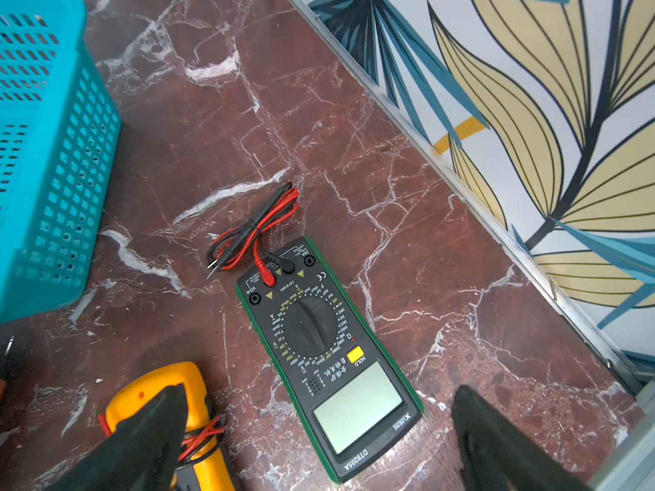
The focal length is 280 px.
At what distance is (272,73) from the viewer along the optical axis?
0.321m

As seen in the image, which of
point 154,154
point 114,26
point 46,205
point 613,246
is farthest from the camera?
point 114,26

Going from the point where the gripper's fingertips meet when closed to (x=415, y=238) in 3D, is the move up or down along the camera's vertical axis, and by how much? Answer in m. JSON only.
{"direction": "up", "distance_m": 0.056}

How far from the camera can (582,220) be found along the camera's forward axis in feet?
0.842

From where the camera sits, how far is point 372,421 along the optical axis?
21.8 centimetres

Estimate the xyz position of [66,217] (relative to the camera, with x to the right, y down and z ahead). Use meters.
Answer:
(-0.215, -0.022, 0.216)

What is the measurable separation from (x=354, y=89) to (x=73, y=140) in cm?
27.7

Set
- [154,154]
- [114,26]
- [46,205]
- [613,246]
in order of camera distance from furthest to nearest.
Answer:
[114,26] → [154,154] → [613,246] → [46,205]

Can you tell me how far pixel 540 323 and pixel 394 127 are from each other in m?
0.231

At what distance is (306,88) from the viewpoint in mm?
318

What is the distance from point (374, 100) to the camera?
1.044 feet

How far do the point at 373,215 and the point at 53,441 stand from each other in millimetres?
340

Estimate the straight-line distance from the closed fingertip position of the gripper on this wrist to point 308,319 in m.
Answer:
0.135

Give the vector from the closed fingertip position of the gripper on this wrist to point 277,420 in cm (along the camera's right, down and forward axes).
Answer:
(-3.9, 9.0, 14.2)

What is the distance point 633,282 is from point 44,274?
48.9 cm

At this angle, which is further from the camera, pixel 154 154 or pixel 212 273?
pixel 154 154

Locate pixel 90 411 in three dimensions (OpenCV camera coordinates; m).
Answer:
(-0.206, 0.134, 0.232)

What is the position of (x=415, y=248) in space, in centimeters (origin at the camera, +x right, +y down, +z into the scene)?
(8.7, 0.2, 27.8)

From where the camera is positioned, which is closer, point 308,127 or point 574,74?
point 574,74

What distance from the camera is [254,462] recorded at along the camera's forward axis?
0.229m

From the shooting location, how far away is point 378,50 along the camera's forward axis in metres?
0.343

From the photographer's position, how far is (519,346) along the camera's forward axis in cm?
26.0

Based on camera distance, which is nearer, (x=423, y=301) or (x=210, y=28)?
(x=423, y=301)

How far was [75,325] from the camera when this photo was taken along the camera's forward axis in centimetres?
24.7

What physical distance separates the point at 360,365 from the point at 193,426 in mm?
131

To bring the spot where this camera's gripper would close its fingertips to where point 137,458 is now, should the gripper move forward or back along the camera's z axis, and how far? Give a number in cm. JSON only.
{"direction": "back", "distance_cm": 2.6}

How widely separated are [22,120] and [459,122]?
0.485m
